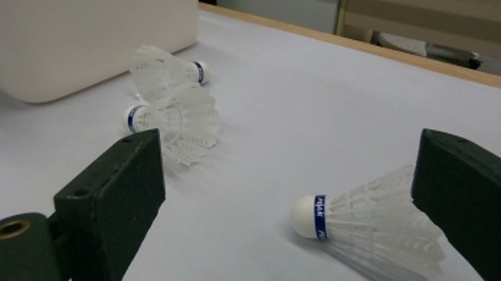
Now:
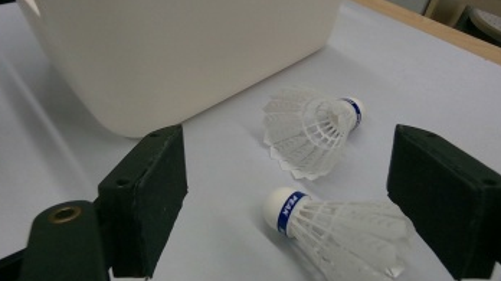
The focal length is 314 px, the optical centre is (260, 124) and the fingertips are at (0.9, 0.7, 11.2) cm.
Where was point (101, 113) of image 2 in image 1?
[7, 83]
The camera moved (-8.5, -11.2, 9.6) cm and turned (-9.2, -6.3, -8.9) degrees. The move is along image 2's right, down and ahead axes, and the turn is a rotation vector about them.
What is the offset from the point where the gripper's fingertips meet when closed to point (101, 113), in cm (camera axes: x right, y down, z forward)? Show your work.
Same point in image 1: (7, 83)
Lens distortion: small
With the camera's turn undone = (7, 83) rotated by (9.2, 6.3, 8.9) degrees = (63, 0)
Shift in y = 0 − 113 = -113 px
Pixels from centre = 0 − 124 = -124 px
Depth = (focal length × move down − pixels from centre × move ahead) ÷ shift = (314 × (-11.2) − (-124) × 9.6) ÷ (-113) = (-3516.8 − (-1190.4)) ÷ (-113) = -2326.4 ÷ (-113) = 20.6 cm
Right of the camera = (x − centre x) × depth ÷ focal length = (101 − 260) × 20.6 ÷ 314 = -10.4 cm
Down from the camera = (y − centre y) × depth ÷ focal length = (113 − 124) × 20.6 ÷ 314 = -0.7 cm
Offset = (right, down, depth) − fingertips = (-10.4, -0.7, 20.6) − (0.9, 0.7, 11.2) = (-11.3, -1.4, 9.4) cm
Between the fingers? no
